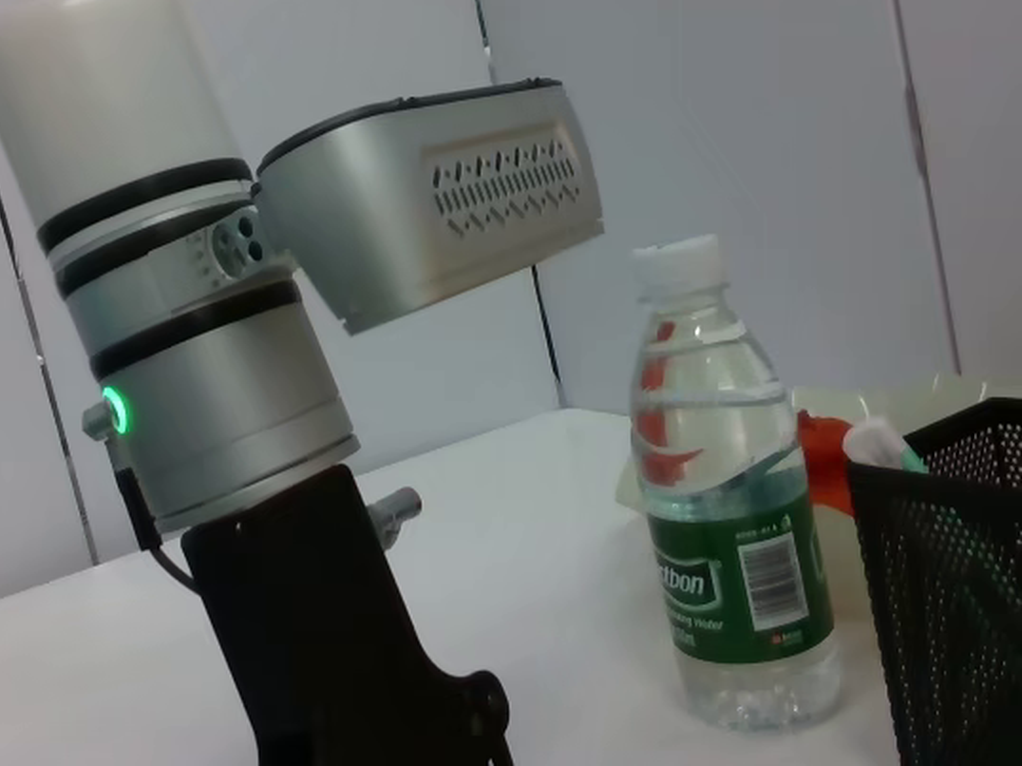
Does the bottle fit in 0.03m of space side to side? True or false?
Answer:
false
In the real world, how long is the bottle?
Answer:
The object referred to as the bottle is roughly 0.178m long.
